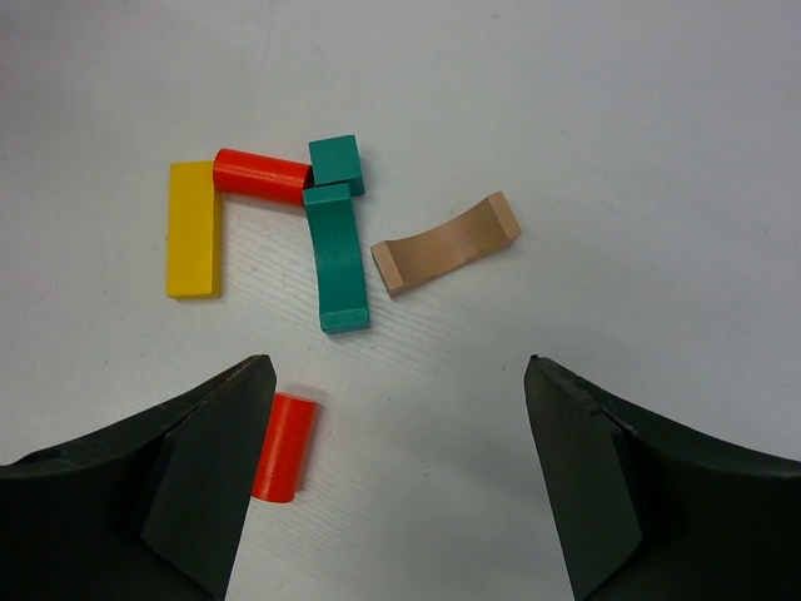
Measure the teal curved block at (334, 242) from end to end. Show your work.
True size: about 7.6 cm
Edges: (327, 185), (346, 330)
Size in pixels = sqrt((346 - 327)^2 + (330 - 185)^2) = 146 px
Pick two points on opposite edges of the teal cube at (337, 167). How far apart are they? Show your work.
True size: about 2.4 cm
Edges: (314, 172), (359, 164)
Size in pixels = sqrt((359 - 314)^2 + (172 - 164)^2) = 46 px
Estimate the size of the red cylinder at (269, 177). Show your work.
True size: about 5.2 cm
Edges: (213, 168), (310, 185)
Size in pixels = sqrt((310 - 213)^2 + (185 - 168)^2) = 98 px
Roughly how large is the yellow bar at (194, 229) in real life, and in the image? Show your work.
True size: about 7.4 cm
Edges: (193, 296), (196, 163)
Size in pixels = sqrt((196 - 193)^2 + (296 - 163)^2) = 133 px
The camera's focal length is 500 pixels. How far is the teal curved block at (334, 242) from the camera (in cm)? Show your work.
Depth = focal length * true size / size in pixels = 500 * 7.6 / 146 = 26.0 cm
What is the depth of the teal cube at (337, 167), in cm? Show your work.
Depth = focal length * true size / size in pixels = 500 * 2.4 / 46 = 26.1 cm
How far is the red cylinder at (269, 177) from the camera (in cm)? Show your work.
Depth = focal length * true size / size in pixels = 500 * 5.2 / 98 = 26.5 cm
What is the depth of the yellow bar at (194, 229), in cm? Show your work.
Depth = focal length * true size / size in pixels = 500 * 7.4 / 133 = 27.8 cm
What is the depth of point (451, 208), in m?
0.28
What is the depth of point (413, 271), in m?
0.26
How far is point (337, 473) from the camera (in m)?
0.26
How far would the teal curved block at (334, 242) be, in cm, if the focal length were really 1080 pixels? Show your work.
Depth = focal length * true size / size in pixels = 1080 * 7.6 / 146 = 56.2 cm
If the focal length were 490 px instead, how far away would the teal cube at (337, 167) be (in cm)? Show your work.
Depth = focal length * true size / size in pixels = 490 * 2.4 / 46 = 25.6 cm
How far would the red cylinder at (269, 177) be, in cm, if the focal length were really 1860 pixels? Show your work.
Depth = focal length * true size / size in pixels = 1860 * 5.2 / 98 = 98.7 cm
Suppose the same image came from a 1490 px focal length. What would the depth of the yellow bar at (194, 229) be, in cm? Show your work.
Depth = focal length * true size / size in pixels = 1490 * 7.4 / 133 = 82.9 cm
